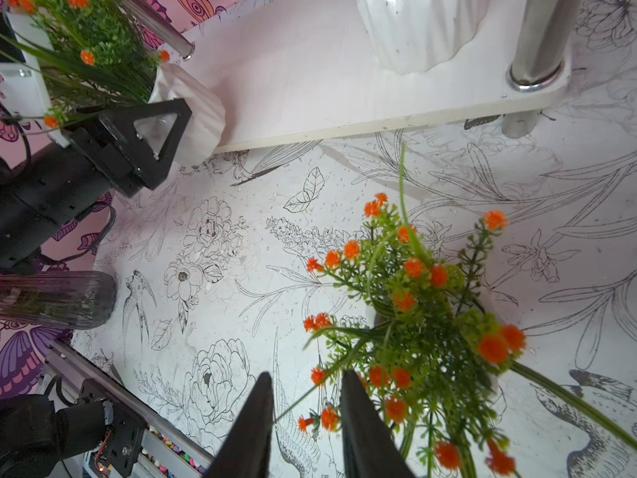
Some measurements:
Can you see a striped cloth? nope
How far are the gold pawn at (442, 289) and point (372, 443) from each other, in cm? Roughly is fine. I can't answer that: there isn't a gold pawn in the photo.
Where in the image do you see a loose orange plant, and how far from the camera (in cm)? (422, 331), 13 cm
